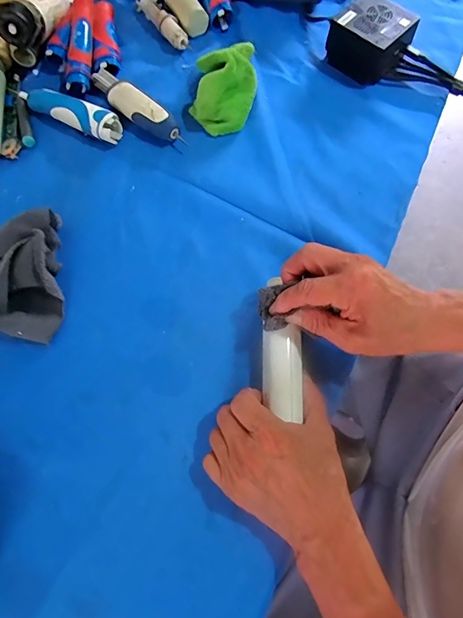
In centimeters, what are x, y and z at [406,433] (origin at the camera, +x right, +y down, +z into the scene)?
(20.3, 14.5, 43.1)

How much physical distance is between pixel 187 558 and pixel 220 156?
1.308 feet

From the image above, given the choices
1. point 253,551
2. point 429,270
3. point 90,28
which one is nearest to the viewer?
point 253,551

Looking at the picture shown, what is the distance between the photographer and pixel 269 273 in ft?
1.25

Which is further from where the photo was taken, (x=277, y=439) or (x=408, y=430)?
(x=408, y=430)

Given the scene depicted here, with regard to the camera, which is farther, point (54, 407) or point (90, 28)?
point (90, 28)

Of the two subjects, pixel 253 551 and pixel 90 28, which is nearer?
pixel 253 551

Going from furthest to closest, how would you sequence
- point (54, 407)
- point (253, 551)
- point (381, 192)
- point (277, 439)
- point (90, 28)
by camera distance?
point (90, 28)
point (381, 192)
point (54, 407)
point (253, 551)
point (277, 439)

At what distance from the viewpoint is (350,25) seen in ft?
1.37

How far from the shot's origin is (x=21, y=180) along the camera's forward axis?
1.385 ft

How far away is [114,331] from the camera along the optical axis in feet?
1.20

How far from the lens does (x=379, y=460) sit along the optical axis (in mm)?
437

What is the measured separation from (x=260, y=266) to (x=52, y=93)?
32.7 centimetres

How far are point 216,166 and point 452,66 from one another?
317 mm

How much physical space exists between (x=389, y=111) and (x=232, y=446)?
410 millimetres

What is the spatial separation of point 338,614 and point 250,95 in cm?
48.9

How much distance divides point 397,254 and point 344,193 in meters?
0.72

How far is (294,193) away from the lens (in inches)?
15.89

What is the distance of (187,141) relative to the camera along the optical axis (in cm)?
43.2

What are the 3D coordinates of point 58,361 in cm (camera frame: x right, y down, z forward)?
(-16.7, 5.0, 35.8)

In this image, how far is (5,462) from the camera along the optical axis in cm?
32.6

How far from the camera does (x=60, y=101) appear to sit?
0.43 m

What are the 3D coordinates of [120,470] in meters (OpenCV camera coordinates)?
(-0.097, 0.142, 0.326)
